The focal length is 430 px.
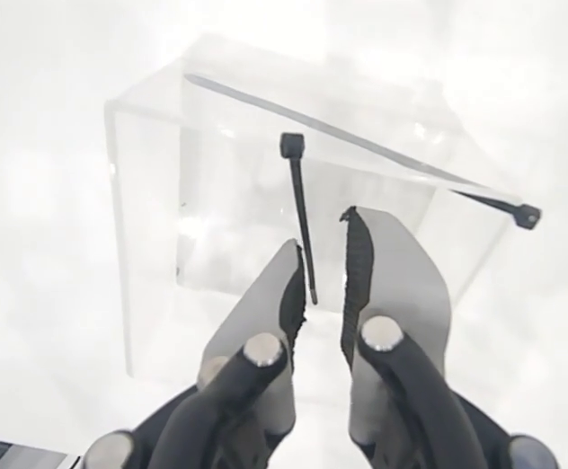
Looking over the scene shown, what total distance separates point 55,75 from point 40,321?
0.113 m

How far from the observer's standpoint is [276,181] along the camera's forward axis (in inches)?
5.41

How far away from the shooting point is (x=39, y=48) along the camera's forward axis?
0.122 metres

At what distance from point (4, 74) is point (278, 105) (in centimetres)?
8.1

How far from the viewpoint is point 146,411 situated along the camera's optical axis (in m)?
0.226

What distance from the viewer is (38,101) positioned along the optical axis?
0.131 meters

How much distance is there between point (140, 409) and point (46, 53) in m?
0.178

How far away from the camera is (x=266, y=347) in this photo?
0.086m

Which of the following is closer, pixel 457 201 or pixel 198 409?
pixel 198 409

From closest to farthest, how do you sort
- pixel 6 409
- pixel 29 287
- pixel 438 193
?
1. pixel 438 193
2. pixel 29 287
3. pixel 6 409

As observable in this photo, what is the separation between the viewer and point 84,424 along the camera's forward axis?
23.9cm

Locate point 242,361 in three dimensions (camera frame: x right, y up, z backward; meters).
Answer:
(-0.007, -0.026, -0.083)

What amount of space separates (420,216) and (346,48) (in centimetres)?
6.0

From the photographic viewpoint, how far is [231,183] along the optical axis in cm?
14.0

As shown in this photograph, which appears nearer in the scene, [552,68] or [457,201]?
[552,68]

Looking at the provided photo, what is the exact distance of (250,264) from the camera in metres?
0.159

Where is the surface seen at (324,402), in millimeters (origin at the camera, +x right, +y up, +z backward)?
(25, -88, -209)

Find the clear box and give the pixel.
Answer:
[145,226]
